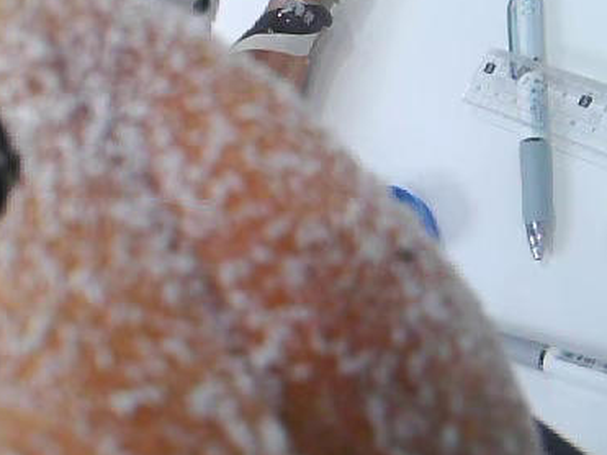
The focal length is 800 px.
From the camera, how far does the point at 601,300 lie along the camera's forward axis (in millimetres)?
360

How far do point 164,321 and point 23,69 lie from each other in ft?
0.09

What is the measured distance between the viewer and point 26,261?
0.211ft

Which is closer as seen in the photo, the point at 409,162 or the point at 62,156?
the point at 62,156

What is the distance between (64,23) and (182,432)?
1.49 inches

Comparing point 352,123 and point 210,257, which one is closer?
point 210,257

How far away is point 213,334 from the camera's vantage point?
6.4 cm

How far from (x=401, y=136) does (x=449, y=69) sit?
4.1cm

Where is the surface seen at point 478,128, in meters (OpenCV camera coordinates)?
(0.086, -0.049, 0.413)

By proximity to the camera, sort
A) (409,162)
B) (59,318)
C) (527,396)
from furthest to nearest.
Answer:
(409,162), (527,396), (59,318)

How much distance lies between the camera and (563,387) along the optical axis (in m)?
0.36

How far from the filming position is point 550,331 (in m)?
0.37

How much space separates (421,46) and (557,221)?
0.13 m

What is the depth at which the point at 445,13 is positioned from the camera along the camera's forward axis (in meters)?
0.44

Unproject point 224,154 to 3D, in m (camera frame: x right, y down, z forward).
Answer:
(-0.007, -0.006, 0.068)

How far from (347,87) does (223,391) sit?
1.357 ft

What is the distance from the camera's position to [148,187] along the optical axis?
0.07m

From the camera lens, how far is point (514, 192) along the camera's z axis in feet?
1.29

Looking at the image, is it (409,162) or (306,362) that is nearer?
(306,362)

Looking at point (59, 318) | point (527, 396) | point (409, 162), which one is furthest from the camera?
point (409, 162)

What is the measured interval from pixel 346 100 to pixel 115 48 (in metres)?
0.40

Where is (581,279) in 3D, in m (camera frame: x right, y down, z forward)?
(0.120, 0.023, 0.367)

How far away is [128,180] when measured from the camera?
0.219 ft
